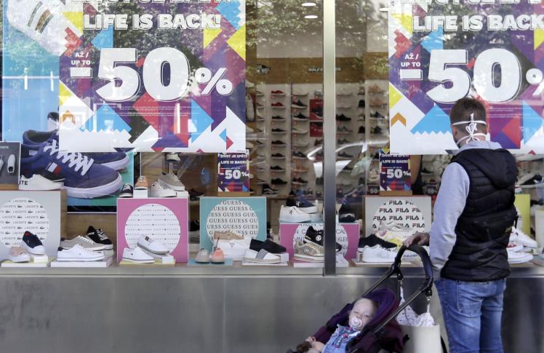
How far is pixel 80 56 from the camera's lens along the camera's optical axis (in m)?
5.78

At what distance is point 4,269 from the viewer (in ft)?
18.1

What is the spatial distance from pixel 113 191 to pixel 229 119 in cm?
117

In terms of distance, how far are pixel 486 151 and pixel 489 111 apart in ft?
5.48

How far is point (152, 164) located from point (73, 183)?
74 centimetres

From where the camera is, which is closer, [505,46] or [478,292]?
[478,292]

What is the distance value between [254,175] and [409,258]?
1.63m

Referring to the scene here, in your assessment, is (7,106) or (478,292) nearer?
(478,292)

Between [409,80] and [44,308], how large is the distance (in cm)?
311

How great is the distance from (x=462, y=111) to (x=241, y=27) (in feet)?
7.37

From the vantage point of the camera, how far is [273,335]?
210 inches

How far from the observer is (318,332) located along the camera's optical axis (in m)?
4.42

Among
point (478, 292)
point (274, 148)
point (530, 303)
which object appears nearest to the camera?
point (478, 292)

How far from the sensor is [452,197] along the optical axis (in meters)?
4.04

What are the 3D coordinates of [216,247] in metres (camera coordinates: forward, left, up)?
(5.85, 0.42, -0.54)

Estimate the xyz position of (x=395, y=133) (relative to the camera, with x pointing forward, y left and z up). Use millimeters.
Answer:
(5765, -916, 318)

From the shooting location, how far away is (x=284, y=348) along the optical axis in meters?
5.33

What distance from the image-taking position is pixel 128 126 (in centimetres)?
574

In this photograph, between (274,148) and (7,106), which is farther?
(274,148)

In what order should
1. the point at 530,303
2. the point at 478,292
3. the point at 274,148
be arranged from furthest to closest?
the point at 274,148 > the point at 530,303 > the point at 478,292

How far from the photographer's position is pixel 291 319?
5.34 meters

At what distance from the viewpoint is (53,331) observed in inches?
209

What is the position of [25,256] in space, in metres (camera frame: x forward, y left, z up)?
(5.60, 1.81, -0.59)
